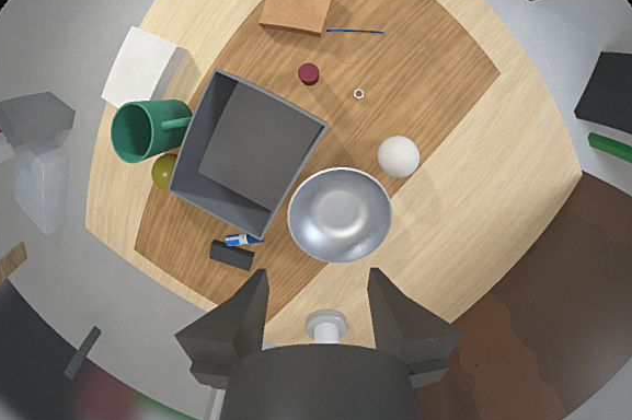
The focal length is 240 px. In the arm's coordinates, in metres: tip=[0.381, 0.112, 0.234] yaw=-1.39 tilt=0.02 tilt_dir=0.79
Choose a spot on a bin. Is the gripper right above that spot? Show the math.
Bin: at (243, 152)
Where the gripper would land: (318, 178)
Offset right in the image ≈ -0.106 m
Offset up in the image ≈ 0.038 m
Image right, in the arm's axes = (cos(yaw), sin(yaw)) = (cos(-1.39), sin(-1.39)) = (0.180, -0.984)
Image up, in the arm's axes = (-sin(yaw), cos(yaw)) = (0.984, 0.180)
Move = offset right * image right + offset up * image up = -0.106 * (0.180, -0.984) + 0.038 * (0.984, 0.180) = (0.018, 0.111) m
New position = tip + move = (0.381, 0.112) + (0.018, 0.111) = (0.399, 0.223) m
Distance to move = sqrt(0.018^2 + 0.111^2) = 0.112 m
Lined up (within 0.02 m)? 0.112 >= 0.02, so no
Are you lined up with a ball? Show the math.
Ball: at (398, 156)
Where the gripper would land: (318, 178)
Offset right in the image ≈ 0.097 m
Offset up in the image ≈ 0.038 m
Image right, in the arm's axes = (cos(yaw), sin(yaw)) = (cos(-1.39), sin(-1.39)) = (0.180, -0.984)
Image up, in the arm's axes = (-sin(yaw), cos(yaw)) = (0.984, 0.180)
Move = offset right * image right + offset up * image up = 0.097 * (0.180, -0.984) + 0.038 * (0.984, 0.180) = (0.055, -0.089) m
New position = tip + move = (0.381, 0.112) + (0.055, -0.089) = (0.436, 0.023) m
Distance to move = sqrt(0.055^2 + (-0.089)^2) = 0.105 m
Lined up (within 0.02 m)? 0.105 >= 0.02, so no
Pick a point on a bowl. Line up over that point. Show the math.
Bowl: at (340, 214)
Where the gripper would land: (318, 178)
Offset right in the image ≈ 0.032 m
Offset up in the image ≈ -0.063 m
Image right, in the arm's axes = (cos(yaw), sin(yaw)) = (cos(-1.39), sin(-1.39)) = (0.180, -0.984)
Image up, in the arm's axes = (-sin(yaw), cos(yaw)) = (0.984, 0.180)
Move = offset right * image right + offset up * image up = 0.032 * (0.180, -0.984) + (-0.063) * (0.984, 0.180) = (-0.056, -0.043) m
New position = tip + move = (0.381, 0.112) + (-0.056, -0.043) = (0.325, 0.069) m
Distance to move = sqrt((-0.056)^2 + (-0.043)^2) = 0.071 m
Lined up before the move (within 0.02 m)? 0.071 >= 0.02, so no
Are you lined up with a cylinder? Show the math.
Cylinder: at (308, 73)
Where the gripper would land: (318, 178)
Offset right in the image ≈ -0.011 m
Offset up in the image ≈ 0.137 m
Image right, in the arm's axes = (cos(yaw), sin(yaw)) = (cos(-1.39), sin(-1.39)) = (0.180, -0.984)
Image up, in the arm's axes = (-sin(yaw), cos(yaw)) = (0.984, 0.180)
Move = offset right * image right + offset up * image up = -0.011 * (0.180, -0.984) + 0.137 * (0.984, 0.180) = (0.133, 0.035) m
New position = tip + move = (0.381, 0.112) + (0.133, 0.035) = (0.514, 0.147) m
Distance to move = sqrt(0.133^2 + 0.035^2) = 0.138 m
Lined up (within 0.02 m)? 0.138 >= 0.02, so no
